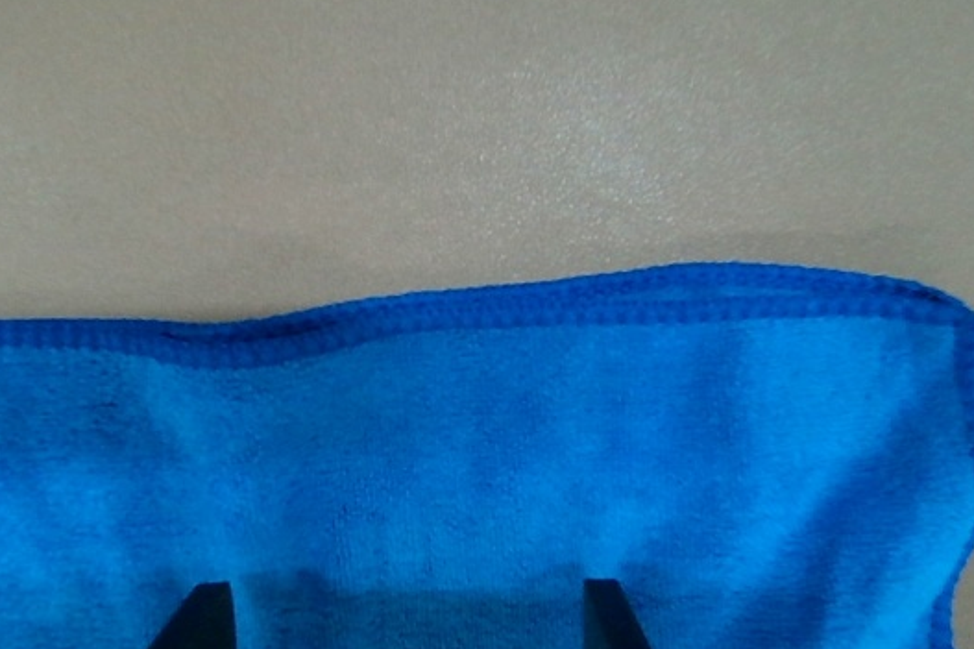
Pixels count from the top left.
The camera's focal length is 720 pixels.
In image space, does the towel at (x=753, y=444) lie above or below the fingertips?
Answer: The towel at (x=753, y=444) appears above the fingertips in the picture.
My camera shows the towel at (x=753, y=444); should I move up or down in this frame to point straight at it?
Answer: Direction: up.
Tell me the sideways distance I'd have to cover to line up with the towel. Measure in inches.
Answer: For the towel: 2.9 inches to the right.
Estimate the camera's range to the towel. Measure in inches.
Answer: Its depth is about 5.9 inches.
